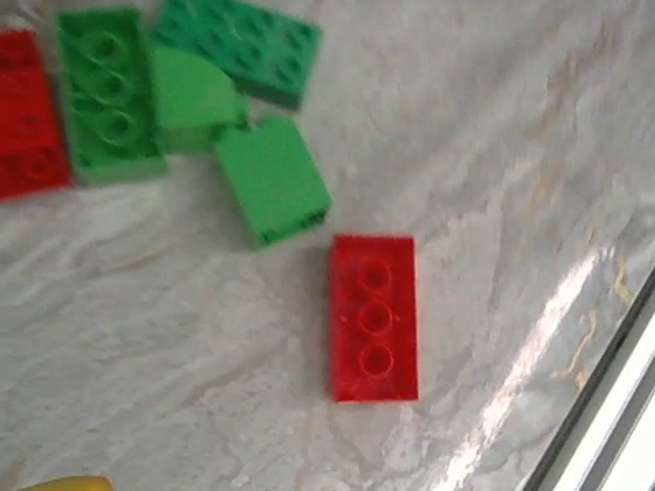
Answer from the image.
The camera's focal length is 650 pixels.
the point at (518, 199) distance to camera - 0.287 meters
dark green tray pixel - not found
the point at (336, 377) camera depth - 0.242 meters
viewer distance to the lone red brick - 0.250 meters
